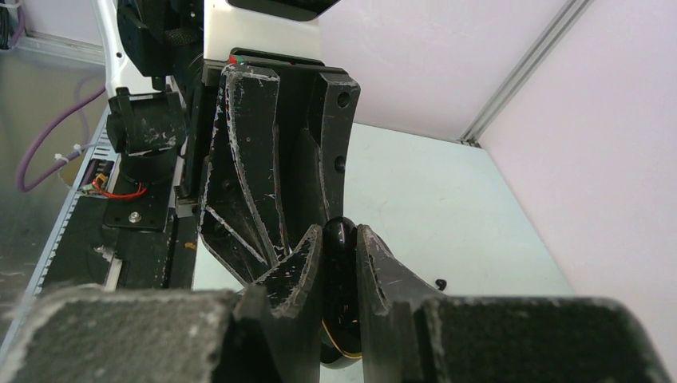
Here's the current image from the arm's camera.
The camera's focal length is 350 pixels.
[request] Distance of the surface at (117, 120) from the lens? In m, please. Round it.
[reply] Estimated at 0.39 m.
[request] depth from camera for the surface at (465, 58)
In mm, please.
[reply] It's about 804 mm away.
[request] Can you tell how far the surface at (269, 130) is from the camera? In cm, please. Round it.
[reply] That's 15 cm.
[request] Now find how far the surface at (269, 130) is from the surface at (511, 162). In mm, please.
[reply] Best guess: 845 mm.
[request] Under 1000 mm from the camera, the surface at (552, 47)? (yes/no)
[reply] Yes
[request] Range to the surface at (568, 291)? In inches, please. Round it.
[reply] It's about 27 in away.
